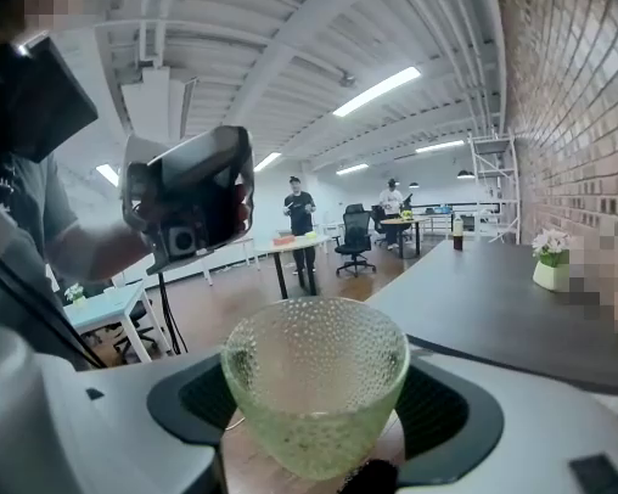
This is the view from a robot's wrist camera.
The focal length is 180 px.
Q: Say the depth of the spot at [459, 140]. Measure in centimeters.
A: 318.8 centimeters.
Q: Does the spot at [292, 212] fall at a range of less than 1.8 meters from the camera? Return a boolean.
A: false
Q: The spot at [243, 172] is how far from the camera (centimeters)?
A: The depth is 15.1 centimeters.
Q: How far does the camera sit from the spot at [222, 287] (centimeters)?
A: I'd say 332.9 centimeters.
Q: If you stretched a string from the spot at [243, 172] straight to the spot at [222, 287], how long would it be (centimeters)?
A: It's about 367.8 centimeters.
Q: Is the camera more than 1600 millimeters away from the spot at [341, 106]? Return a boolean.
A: true
